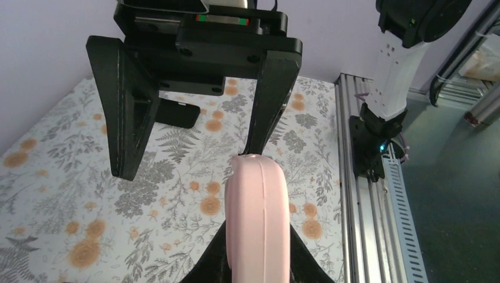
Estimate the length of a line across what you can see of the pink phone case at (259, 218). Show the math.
Actual size ≈ 1.8 cm
Edge pixels: (226, 219), (289, 218)
Size in pixels = √((289 − 226)² + (219 − 218)²) = 63 px
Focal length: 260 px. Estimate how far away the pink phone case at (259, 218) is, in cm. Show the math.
Distance from the camera = focal length × actual size / size in pixels = 260 × 1.8 / 63 = 7.4 cm
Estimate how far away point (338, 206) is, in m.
0.54
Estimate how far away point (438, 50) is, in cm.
74.4
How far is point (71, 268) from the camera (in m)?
0.40
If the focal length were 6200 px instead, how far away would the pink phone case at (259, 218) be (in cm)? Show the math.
Distance from the camera = focal length × actual size / size in pixels = 6200 × 1.8 / 63 = 177.1 cm
